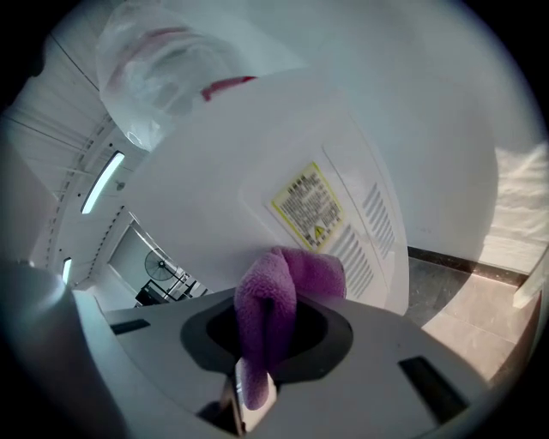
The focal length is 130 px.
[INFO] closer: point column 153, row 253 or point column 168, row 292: point column 153, row 253
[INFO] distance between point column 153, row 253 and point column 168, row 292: 4.5ft
